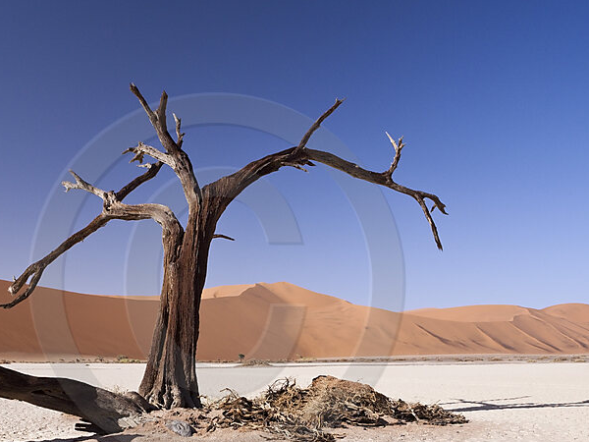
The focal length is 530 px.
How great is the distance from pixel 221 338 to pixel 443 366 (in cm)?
2669

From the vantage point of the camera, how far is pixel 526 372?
77.9ft

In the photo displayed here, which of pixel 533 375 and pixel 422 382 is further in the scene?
pixel 533 375

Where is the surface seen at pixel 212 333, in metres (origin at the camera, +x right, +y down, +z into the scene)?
(-8.09, 11.09, 50.94)

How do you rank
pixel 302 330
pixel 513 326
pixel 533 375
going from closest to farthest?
1. pixel 533 375
2. pixel 302 330
3. pixel 513 326

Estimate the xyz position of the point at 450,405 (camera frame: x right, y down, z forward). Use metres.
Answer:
(3.22, 3.92, 11.54)

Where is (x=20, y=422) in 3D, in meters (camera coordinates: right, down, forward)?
(-4.61, 3.40, 8.19)

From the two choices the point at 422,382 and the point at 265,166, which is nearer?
the point at 265,166

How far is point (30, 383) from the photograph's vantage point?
20.1ft

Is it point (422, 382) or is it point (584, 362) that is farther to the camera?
point (584, 362)

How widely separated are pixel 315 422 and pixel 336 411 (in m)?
0.51

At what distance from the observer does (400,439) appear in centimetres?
724

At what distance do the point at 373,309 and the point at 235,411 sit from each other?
67505 mm

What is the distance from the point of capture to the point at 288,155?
29.0ft

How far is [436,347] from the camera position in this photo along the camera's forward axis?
2365 inches

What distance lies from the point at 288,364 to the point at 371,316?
1595 inches

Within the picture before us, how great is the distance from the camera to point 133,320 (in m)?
51.9

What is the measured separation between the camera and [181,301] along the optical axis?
7867 mm

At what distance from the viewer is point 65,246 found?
832 cm

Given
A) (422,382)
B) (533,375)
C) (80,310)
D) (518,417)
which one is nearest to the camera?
(518,417)

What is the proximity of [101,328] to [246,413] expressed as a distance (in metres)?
42.7

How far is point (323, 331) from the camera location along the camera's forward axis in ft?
192

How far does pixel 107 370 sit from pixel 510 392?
49.4 ft
